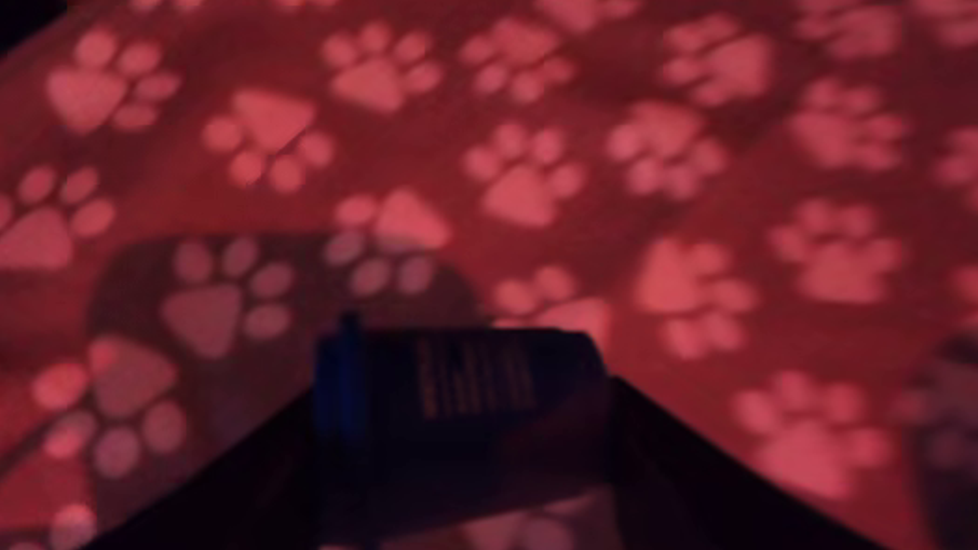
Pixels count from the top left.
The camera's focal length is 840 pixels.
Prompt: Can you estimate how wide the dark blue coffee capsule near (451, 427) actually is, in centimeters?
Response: Close to 2.6 centimeters.

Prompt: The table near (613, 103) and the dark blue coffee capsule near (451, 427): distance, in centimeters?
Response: About 16.1 centimeters.

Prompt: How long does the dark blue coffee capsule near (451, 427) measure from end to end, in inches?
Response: Roughly 1.6 inches at its longest.

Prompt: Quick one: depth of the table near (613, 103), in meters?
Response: Roughly 0.250 meters.

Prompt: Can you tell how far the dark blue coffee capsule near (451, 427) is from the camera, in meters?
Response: Somewhere near 0.110 meters.

